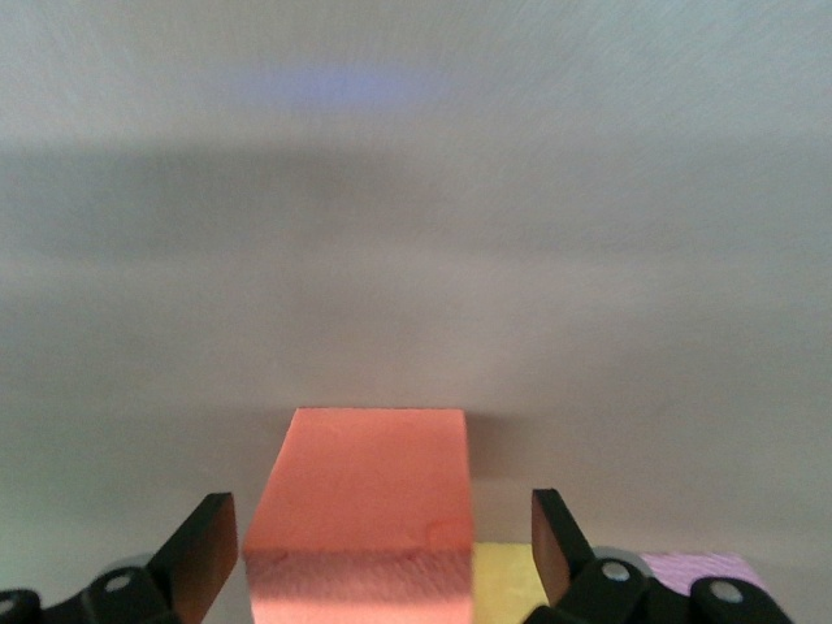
### If the photo were rotated 180 degrees, which side would the pale pink cube at (696, 567) end up on, right or left?
left

### If I'm facing the camera, should I look to my right or left of the small yellow cube at (510, 577) to find the small matte red cube at (371, 499)?
right

### Counting pixel columns from the left edge, does the pale pink cube at (696, 567) sit in a lower-numbered column than the small matte red cube at (371, 499)?
no

### When the gripper slides sideways to push the small yellow cube at (510, 577), which side of the gripper trails, left or right, from the camera's view?
left

